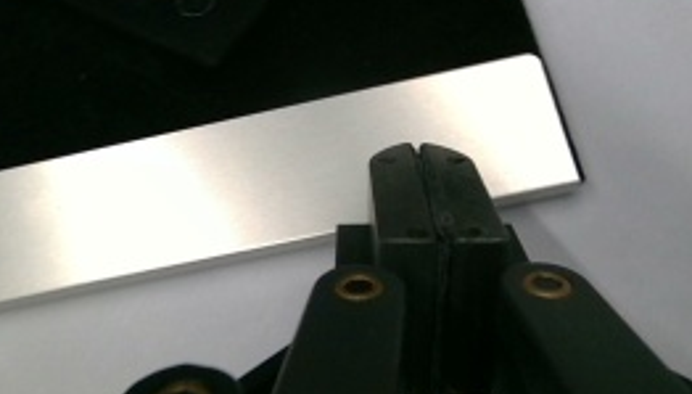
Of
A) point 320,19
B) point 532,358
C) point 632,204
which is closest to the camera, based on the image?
point 532,358

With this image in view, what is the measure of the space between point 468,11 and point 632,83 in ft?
0.12

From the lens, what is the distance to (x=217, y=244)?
0.398 feet

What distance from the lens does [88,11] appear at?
0.453ft

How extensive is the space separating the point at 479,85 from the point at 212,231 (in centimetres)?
6.4

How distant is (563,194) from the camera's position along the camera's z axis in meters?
0.11

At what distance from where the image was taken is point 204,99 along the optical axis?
13.1 centimetres

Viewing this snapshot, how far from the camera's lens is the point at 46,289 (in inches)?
4.91

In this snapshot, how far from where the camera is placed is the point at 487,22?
12.4 centimetres

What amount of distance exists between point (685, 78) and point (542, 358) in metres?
0.09

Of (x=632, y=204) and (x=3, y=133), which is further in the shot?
(x=3, y=133)

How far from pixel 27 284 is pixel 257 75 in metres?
0.07

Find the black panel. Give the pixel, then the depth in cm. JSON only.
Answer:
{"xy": [72, 72], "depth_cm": 13.7}

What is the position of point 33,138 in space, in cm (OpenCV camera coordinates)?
(-7.3, -1.4, 13.5)

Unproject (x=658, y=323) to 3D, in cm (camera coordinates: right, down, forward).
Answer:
(5.7, 2.3, 10.5)

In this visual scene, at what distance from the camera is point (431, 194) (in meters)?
0.09

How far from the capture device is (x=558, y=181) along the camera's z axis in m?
0.11

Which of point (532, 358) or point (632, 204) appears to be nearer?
point (532, 358)
